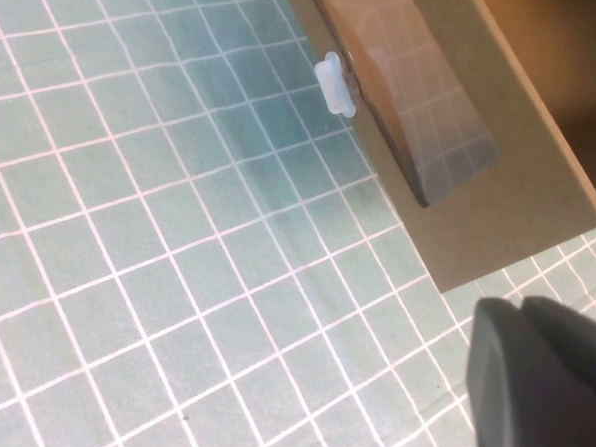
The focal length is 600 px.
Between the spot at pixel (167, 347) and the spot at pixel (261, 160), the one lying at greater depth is the spot at pixel (261, 160).
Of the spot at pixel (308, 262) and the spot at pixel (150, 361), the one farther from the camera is the spot at pixel (308, 262).
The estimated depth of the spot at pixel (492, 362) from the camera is 10 cm.
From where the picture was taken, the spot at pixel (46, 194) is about 40 cm away.
